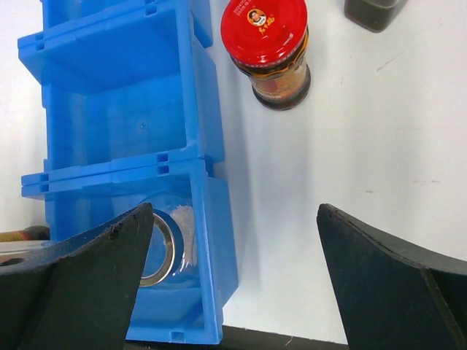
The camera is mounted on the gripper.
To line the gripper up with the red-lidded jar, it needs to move 2.2 centimetres to the right.
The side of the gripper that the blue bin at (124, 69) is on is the left.
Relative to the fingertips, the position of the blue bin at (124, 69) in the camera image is higher.
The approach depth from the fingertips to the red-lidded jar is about 13.1 centimetres.
